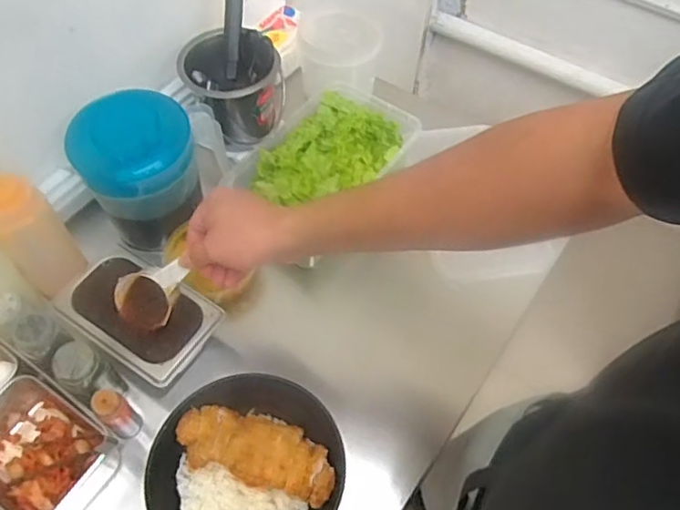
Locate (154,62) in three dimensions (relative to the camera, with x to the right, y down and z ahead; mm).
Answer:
(-260, -270, 824)

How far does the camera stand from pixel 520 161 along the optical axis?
15.30 inches

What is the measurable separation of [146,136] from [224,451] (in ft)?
1.116

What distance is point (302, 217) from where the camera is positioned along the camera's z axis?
474 millimetres

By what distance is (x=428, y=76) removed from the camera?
1.715m

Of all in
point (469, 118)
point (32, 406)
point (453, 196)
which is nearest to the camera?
point (453, 196)

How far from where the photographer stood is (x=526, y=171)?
38.8 cm

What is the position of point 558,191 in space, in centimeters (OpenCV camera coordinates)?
(14.3, -4.1, 38.5)

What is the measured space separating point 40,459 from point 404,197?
18.14 inches

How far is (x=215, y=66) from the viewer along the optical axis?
794 mm

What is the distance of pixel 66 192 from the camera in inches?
29.35

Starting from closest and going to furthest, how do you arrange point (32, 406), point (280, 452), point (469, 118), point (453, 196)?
point (453, 196) < point (280, 452) < point (32, 406) < point (469, 118)

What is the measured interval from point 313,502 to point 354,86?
52.6cm

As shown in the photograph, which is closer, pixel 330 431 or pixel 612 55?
pixel 330 431

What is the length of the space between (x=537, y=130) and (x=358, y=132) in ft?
1.285

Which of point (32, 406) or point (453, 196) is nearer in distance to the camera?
point (453, 196)

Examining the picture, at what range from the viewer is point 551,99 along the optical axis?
164.0 centimetres

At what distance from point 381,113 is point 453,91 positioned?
1017 millimetres

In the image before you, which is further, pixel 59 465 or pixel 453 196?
pixel 59 465

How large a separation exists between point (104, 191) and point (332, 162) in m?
0.262

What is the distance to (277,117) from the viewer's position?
2.755 ft

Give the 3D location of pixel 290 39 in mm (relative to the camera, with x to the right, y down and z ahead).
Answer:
(-72, -314, 859)

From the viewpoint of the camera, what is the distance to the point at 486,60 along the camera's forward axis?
1604 mm
